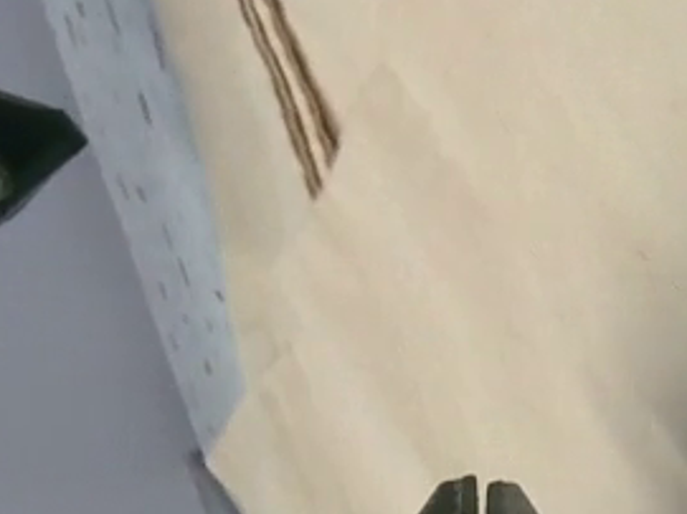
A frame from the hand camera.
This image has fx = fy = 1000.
The surface at [166, 59] sits 43 centimetres from the camera.
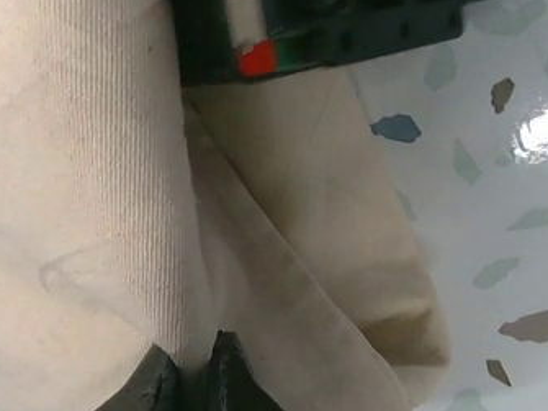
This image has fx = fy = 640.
The surface at [51, 282] sits 16 centimetres from the camera.
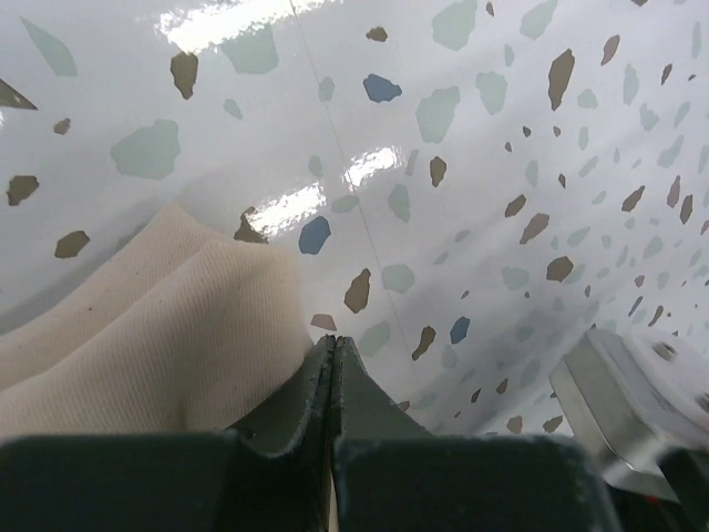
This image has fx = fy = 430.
The surface at [168, 385] sits 11 centimetres from the camera.
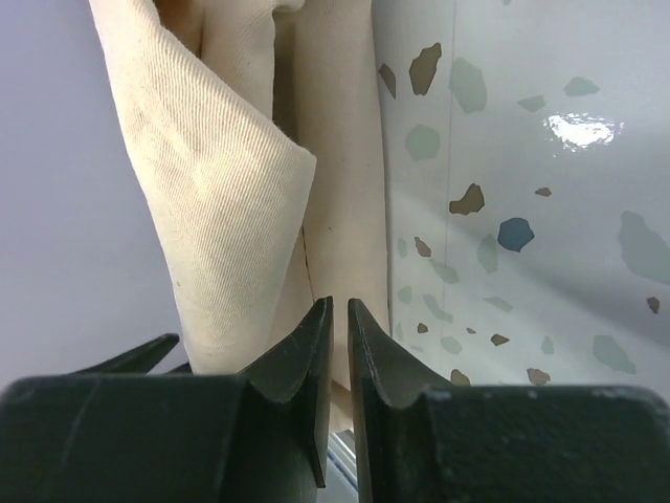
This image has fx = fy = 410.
The surface at [367, 297] sits 21 centimetres from the camera.
